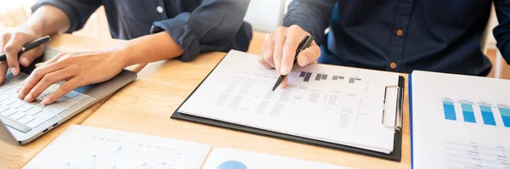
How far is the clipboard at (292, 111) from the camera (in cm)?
58.8
